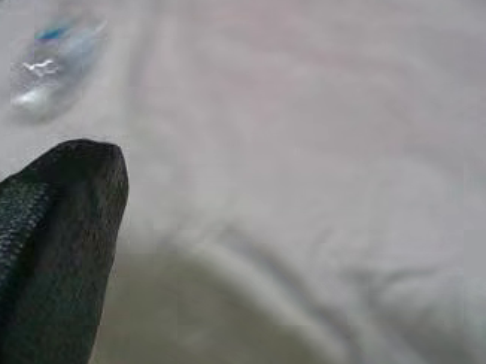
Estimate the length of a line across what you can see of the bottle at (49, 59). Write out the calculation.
True size ≈ 6.6 cm
Edges: (29, 46), (82, 81)
Size in pixels = √((82 - 29)² + (81 - 46)²) = 64 px
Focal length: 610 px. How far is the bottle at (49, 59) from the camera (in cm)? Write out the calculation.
Distance from the camera = focal length × true size / size in pixels = 610 × 6.6 / 64 = 62.9 cm
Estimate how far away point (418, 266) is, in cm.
47.0
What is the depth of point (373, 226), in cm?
49.7
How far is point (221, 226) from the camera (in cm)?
49.0
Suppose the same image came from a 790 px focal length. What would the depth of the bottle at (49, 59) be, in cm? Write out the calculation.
Distance from the camera = focal length × true size / size in pixels = 790 × 6.6 / 64 = 81.5 cm
